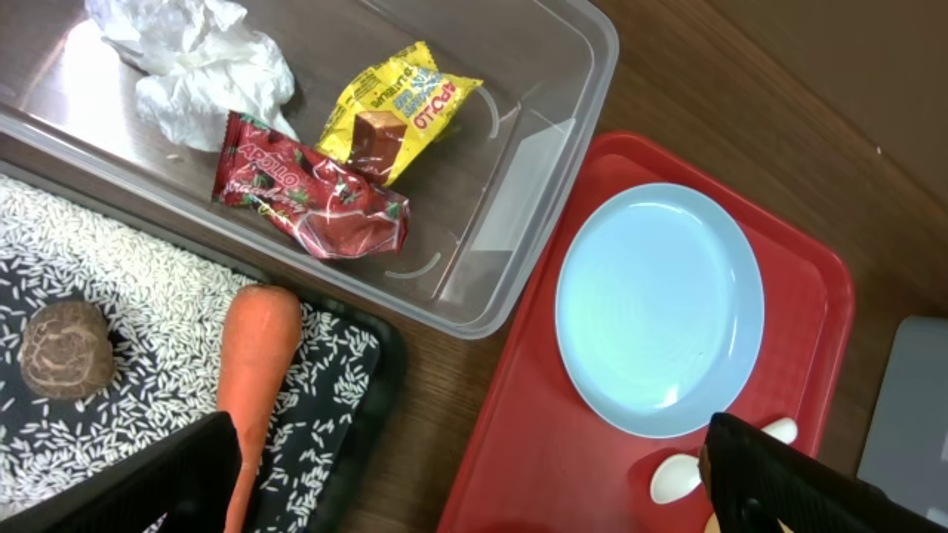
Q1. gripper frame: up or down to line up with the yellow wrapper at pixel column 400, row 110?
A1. Up.

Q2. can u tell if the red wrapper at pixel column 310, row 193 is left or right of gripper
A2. Left.

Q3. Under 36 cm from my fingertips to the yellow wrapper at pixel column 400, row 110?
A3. Yes.

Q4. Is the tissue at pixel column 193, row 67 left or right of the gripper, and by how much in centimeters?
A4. 14.2 cm to the left.

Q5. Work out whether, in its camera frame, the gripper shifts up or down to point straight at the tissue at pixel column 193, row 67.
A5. Up.

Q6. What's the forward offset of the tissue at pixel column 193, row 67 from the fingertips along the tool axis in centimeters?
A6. 19.0 cm.

